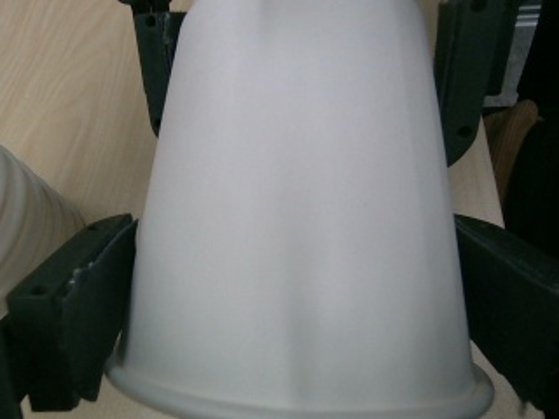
<question>Camera distance of the surface at <533, 266>?</question>
<answer>The camera's distance to the surface at <533, 266> comes out to 6.6cm.</answer>
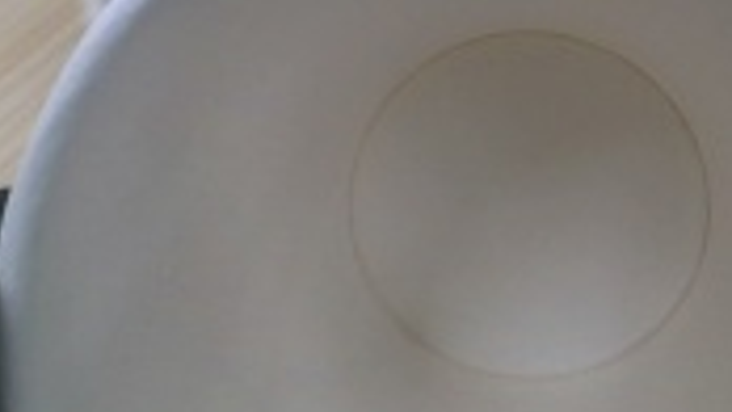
<question>Camera distance of the surface at <713, 140>?</question>
<answer>The camera's distance to the surface at <713, 140> comes out to 9.7cm.</answer>
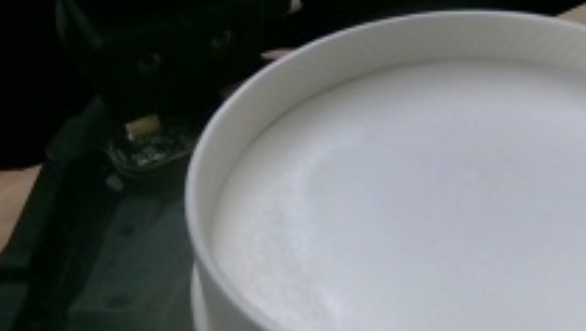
<question>Camera distance of the surface at <556, 49>?</question>
<answer>The camera's distance to the surface at <556, 49> comes out to 8.2cm.</answer>
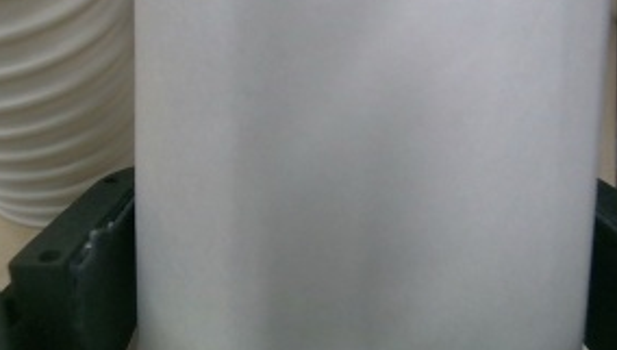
<question>Camera distance of the surface at <587, 281>?</question>
<answer>The camera's distance to the surface at <587, 281> comes out to 7.1cm.</answer>
